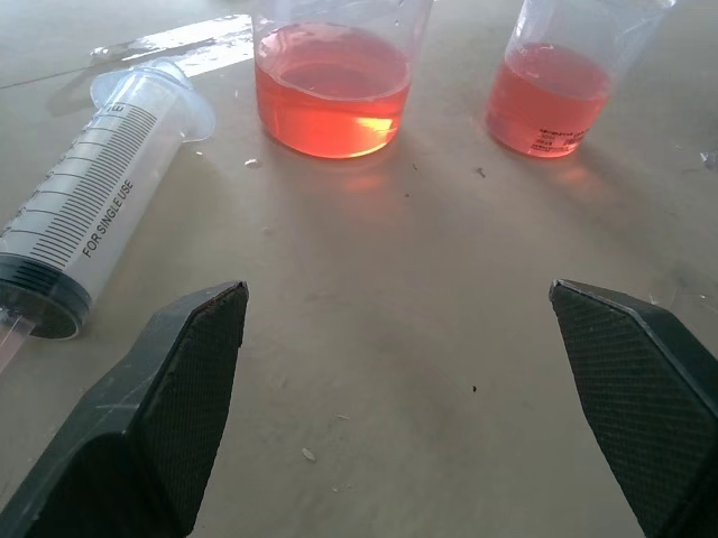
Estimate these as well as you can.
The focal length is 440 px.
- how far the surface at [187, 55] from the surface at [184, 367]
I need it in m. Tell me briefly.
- My estimate is 0.271 meters.
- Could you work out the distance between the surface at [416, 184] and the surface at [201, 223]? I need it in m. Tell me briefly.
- It comes to 0.109 meters.
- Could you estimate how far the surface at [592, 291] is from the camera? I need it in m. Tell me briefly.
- 0.088 meters, roughly.
